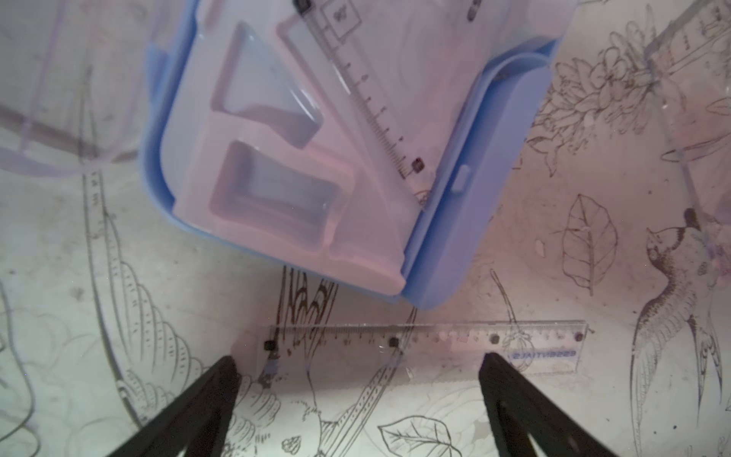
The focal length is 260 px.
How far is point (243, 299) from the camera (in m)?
0.095
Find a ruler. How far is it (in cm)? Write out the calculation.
Pixel: (435, 353)
Edges: (421, 324), (422, 382)
Size in the image = sqrt((422 - 421)^2 + (382 - 324)^2) = 58 px
Physical size: about 2.7 cm
Depth = focal length * physical size / size in the image = 260 * 2.7 / 58 = 12.1 cm
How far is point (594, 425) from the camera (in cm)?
14.9
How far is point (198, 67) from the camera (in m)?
0.070
